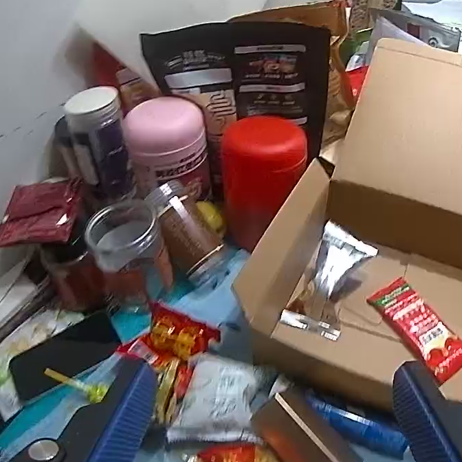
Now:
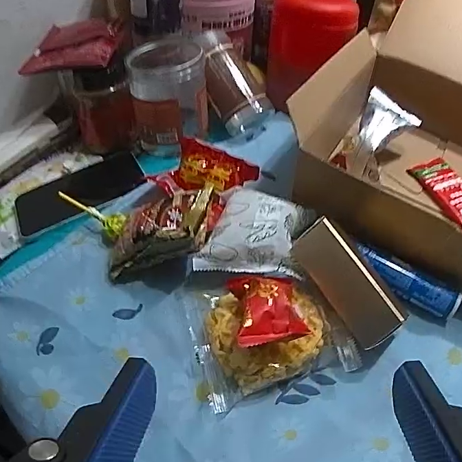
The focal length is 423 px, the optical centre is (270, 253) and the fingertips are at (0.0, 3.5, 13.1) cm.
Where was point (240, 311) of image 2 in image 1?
out of view
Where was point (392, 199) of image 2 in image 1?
[339, 367]
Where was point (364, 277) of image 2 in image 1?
[314, 444]
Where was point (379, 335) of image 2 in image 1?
out of view
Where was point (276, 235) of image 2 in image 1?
[235, 409]
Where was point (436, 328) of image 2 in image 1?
out of view
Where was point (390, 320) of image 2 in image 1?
out of view
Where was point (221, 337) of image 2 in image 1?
out of view
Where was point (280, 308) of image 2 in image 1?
out of view
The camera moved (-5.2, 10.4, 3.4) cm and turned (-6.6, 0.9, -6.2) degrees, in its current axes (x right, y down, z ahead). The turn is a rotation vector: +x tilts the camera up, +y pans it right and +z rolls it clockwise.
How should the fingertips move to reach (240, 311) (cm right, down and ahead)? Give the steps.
In image 1: out of view, so can't triangulate
Estimated depth ≈ 31.6 cm
Right of the camera = (x - centre x) · depth / focal length = (240 - 270) · 31.6 / 423 = -2.2 cm
Down from the camera = (y - centre y) · depth / focal length = (311 - 253) · 31.6 / 423 = 4.3 cm
From the fingertips = (right, down, depth) - fingertips = (-2.2, 4.3, 31.6) - (0.0, 3.5, 13.1) = (-2.2, 0.8, 18.5) cm
Between the fingers? no
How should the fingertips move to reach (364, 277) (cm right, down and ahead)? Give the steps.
In image 1: (314, 444)
Lens distortion: too large to triangulate
Estimated depth ≈ 30.1 cm
Right of the camera = (x - centre x) · depth / focal length = (364 - 270) · 30.1 / 423 = 6.7 cm
Down from the camera = (y - centre y) · depth / focal length = (277 - 253) · 30.1 / 423 = 1.7 cm
From the fingertips = (right, down, depth) - fingertips = (6.7, 1.7, 30.1) - (0.0, 3.5, 13.1) = (6.7, -1.8, 17.0) cm
Between the fingers? no
